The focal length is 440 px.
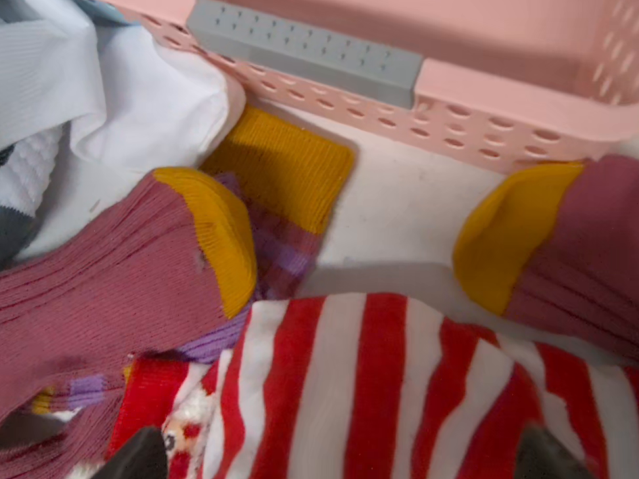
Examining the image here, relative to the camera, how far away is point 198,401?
0.182m

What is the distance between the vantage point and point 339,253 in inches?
8.06

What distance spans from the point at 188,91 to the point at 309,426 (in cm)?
17.1

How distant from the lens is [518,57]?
19.9cm

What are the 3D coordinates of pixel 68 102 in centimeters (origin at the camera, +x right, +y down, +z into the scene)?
(-12.4, -6.4, 21.9)

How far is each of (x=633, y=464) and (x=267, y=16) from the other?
0.185 meters

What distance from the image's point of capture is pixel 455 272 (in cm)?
17.8

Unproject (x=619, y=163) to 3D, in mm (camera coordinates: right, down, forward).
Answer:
(106, -25, 149)

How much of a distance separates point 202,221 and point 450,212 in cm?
10.9

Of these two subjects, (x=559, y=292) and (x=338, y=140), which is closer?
(x=559, y=292)

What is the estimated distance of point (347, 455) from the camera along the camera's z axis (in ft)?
0.420

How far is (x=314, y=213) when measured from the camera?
200 mm

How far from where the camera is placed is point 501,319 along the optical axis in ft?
0.609

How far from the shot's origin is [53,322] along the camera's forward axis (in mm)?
206

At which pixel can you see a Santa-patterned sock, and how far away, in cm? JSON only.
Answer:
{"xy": [354, 367], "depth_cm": 14.3}

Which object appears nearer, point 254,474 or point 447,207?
point 254,474

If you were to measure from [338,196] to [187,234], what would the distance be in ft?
0.230

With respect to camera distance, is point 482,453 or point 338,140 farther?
point 338,140
